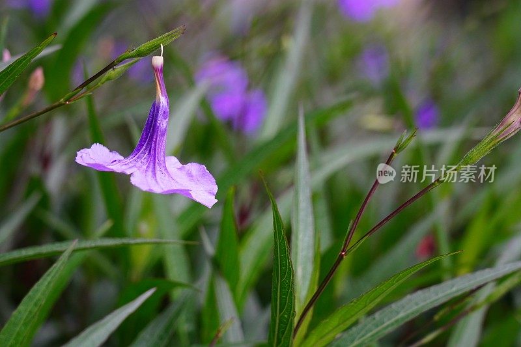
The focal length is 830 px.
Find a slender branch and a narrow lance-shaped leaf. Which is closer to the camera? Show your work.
Slender branch: pixel (341, 252), depth: about 26.6 cm
Narrow lance-shaped leaf: pixel (303, 221), depth: about 31.0 cm
Compare the depths: 26.6 < 31.0
Answer: slender branch
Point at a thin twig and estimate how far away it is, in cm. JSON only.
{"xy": [358, 244], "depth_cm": 26.2}
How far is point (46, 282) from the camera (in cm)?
26.9
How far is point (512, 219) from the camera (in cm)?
45.6
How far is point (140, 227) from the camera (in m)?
0.409
